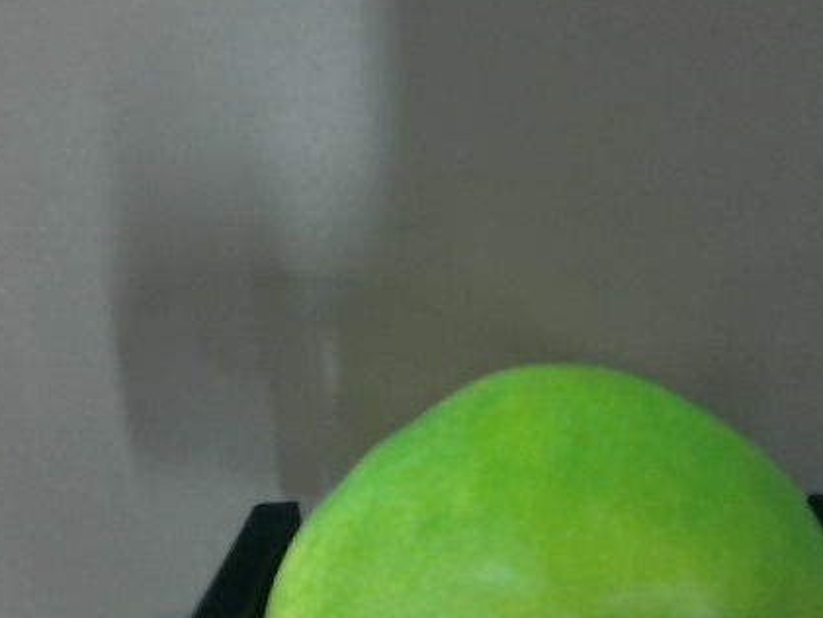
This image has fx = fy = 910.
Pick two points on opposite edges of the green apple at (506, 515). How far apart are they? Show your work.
Actual span ≈ 7.2 cm
Endpoints: (311, 515), (812, 515)
Apparent span = 812 - 311 = 501 px
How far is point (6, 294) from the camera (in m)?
0.142
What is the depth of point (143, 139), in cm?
13.6
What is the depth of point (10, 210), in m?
0.138
